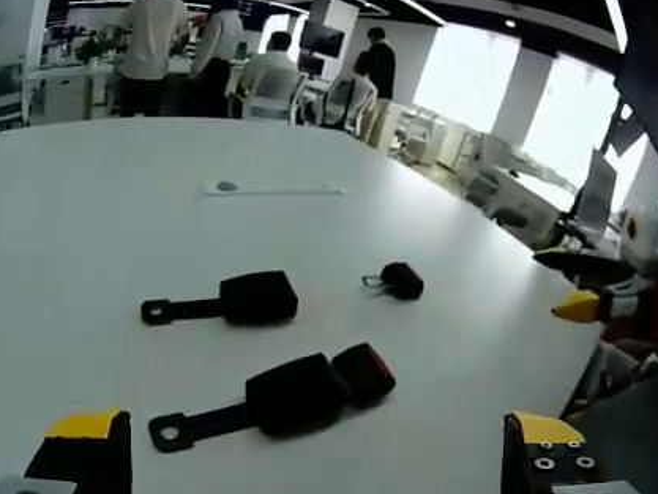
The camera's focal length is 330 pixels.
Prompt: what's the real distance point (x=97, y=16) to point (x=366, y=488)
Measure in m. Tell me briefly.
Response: Approximately 6.379 m.

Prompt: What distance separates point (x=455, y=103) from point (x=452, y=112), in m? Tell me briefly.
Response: Around 0.160 m, point to point.

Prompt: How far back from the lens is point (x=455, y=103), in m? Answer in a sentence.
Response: It's about 4.487 m away.

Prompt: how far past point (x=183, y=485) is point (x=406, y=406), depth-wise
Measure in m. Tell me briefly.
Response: 0.117 m more distance.

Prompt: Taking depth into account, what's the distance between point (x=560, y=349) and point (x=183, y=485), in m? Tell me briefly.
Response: 0.550 m

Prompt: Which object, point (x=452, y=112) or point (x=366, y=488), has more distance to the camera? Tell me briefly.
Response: point (x=452, y=112)

